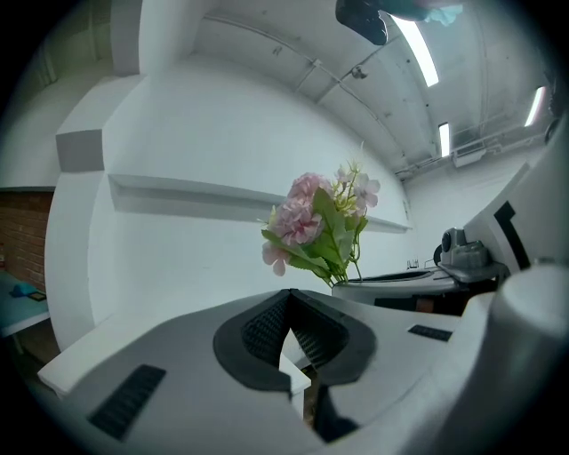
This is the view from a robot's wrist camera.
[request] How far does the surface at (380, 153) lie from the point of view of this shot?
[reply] The surface at (380, 153) sits about 223.3 centimetres away.
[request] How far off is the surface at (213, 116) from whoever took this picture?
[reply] Somewhere near 69.3 centimetres.
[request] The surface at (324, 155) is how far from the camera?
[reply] Somewhere near 120.9 centimetres.
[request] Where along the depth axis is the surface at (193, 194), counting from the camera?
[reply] Looks like 67.7 centimetres.
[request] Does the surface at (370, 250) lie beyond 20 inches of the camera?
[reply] Yes.
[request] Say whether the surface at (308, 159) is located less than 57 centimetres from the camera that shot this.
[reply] No.
